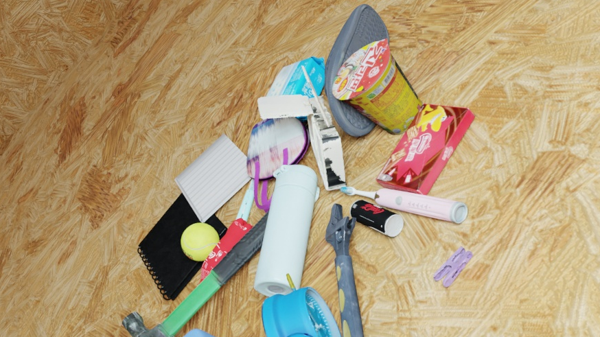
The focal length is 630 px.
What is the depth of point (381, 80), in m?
0.863
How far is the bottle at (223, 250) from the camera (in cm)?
104.3
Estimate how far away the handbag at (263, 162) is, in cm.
106.9
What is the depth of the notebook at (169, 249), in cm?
120.2
